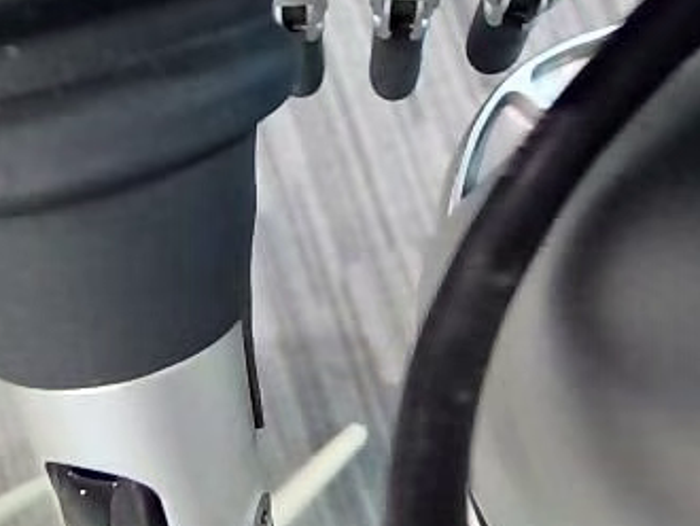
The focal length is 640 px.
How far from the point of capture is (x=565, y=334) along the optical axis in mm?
103

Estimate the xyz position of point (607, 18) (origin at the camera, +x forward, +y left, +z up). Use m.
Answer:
(0.595, -0.229, 0.220)

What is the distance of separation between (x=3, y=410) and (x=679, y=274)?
909 millimetres

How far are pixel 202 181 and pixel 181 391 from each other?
0.86 inches

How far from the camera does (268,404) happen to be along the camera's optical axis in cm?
70.6

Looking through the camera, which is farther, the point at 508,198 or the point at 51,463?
the point at 508,198

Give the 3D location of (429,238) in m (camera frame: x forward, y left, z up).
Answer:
(0.648, -0.078, 0.025)

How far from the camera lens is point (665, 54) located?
88mm

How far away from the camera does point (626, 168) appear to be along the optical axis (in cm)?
9.5

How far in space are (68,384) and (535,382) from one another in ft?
0.248

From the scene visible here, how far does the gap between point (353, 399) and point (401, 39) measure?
541mm

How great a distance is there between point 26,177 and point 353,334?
63.4 cm

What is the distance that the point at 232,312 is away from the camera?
0.215 feet

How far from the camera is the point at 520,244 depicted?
0.086 metres

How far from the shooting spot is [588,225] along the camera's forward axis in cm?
10.1

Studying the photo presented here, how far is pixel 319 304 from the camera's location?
2.252ft

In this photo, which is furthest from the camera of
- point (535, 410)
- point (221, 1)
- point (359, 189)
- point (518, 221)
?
point (359, 189)

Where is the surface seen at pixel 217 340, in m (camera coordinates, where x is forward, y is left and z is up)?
(0.064, 0.014, -0.008)

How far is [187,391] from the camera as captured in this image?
6.3 centimetres

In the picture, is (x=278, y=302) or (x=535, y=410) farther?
(x=278, y=302)

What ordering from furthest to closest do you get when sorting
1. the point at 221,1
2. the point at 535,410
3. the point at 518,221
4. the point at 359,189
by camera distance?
the point at 359,189 > the point at 535,410 > the point at 518,221 > the point at 221,1

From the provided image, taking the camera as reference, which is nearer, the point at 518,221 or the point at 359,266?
the point at 518,221

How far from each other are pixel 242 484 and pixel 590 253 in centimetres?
5.9
